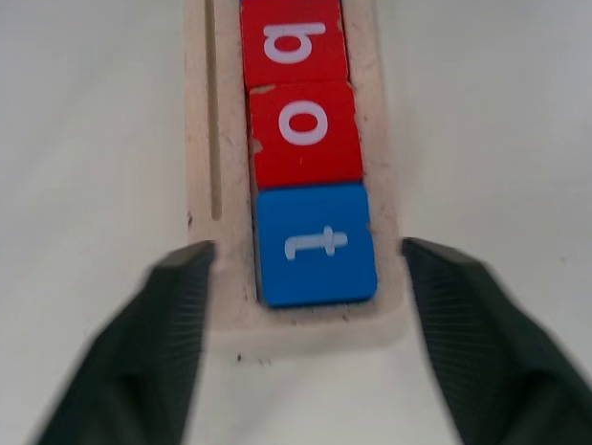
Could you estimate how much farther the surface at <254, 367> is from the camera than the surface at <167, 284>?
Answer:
In this image, the surface at <254, 367> is behind the surface at <167, 284> by roughly 1.6 inches.
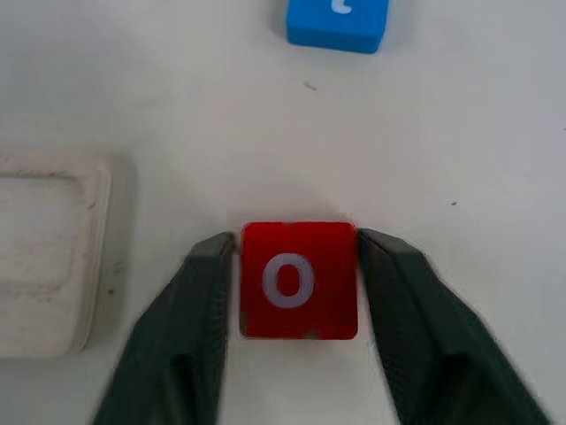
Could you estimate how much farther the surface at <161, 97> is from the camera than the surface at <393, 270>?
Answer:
In this image, the surface at <161, 97> is behind the surface at <393, 270> by roughly 1.6 inches.
